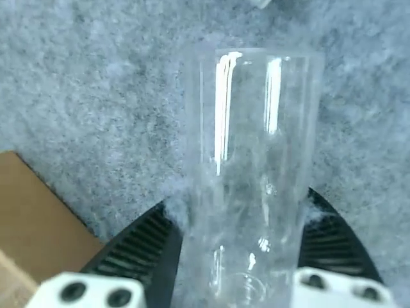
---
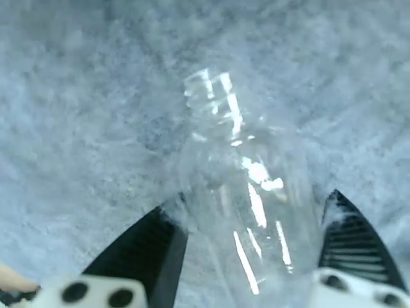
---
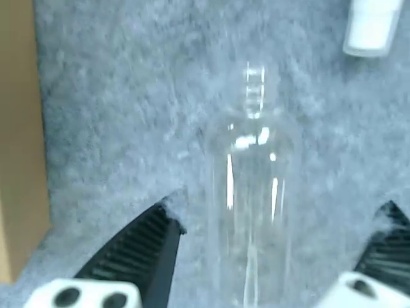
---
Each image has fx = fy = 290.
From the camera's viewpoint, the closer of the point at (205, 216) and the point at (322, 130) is the point at (322, 130).
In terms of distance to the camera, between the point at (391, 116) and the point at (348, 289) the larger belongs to the point at (391, 116).
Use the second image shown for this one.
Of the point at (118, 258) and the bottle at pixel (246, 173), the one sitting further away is the bottle at pixel (246, 173).
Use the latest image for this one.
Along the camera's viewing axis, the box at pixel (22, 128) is 13 cm out.
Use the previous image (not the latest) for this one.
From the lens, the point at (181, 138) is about 12 cm away.
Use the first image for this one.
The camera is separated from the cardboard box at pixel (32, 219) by 13 cm.
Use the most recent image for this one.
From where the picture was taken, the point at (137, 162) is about 15 cm away.
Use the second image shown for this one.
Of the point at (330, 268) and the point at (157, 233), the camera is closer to the point at (330, 268).
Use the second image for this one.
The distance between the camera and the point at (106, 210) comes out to 14 cm.
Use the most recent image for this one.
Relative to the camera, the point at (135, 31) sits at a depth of 12 cm.
